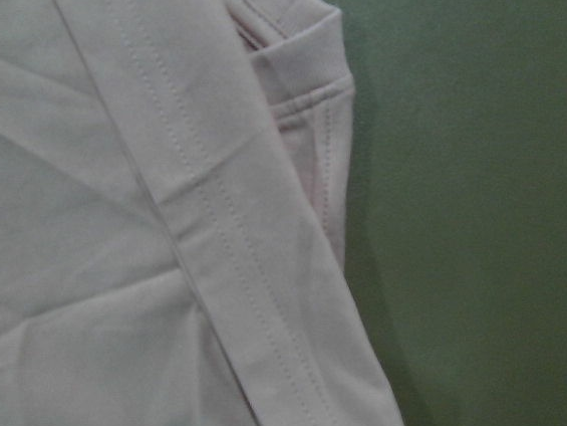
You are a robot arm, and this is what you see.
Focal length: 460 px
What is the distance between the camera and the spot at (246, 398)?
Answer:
14.0 cm.
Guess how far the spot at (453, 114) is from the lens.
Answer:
14.4 cm.
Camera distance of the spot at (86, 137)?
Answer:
13.6 cm.
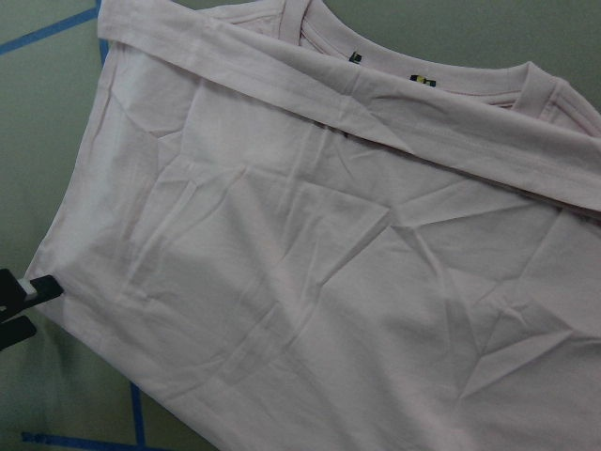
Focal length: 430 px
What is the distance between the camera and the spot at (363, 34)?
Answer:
29.8 cm.
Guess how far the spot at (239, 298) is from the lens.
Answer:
33.7 cm.
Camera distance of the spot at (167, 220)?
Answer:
36.0 cm.
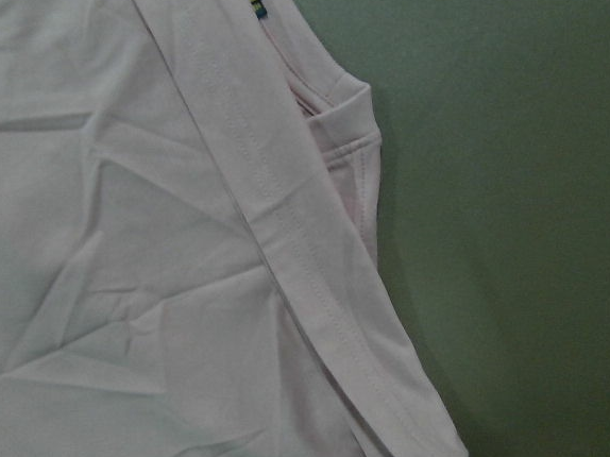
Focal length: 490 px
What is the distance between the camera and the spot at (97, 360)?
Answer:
22.3 cm.
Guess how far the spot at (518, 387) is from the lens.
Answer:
21.4 cm.
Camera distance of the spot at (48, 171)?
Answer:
21.9 cm.
